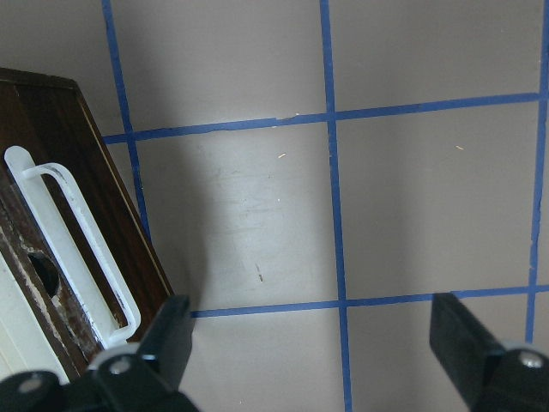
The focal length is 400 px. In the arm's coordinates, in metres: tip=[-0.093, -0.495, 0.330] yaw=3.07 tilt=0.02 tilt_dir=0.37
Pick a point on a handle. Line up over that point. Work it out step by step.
Handle: at (73, 240)
Spot straight below the gripper: (301, 178)
Gap right in the image ≈ -0.201 m
Gap up in the image ≈ -0.030 m
Image right, in the arm's axes = (cos(yaw), sin(yaw)) = (cos(3.07), sin(3.07)) = (-0.997, 0.072)
Image up, in the arm's axes = (-sin(yaw), cos(yaw)) = (-0.072, -0.997)
Move = gap right · image right + gap up · image up = -0.201 · (-0.997, 0.072) + (-0.030) · (-0.072, -0.997) = (0.203, 0.015) m
New position = tip + move = (-0.093, -0.495) + (0.203, 0.015) = (0.110, -0.480) m
Distance to move = √(0.203² + 0.015²) = 0.204 m
Lined up to begin with (within 0.02 m)? 0.204 ≥ 0.02, so no
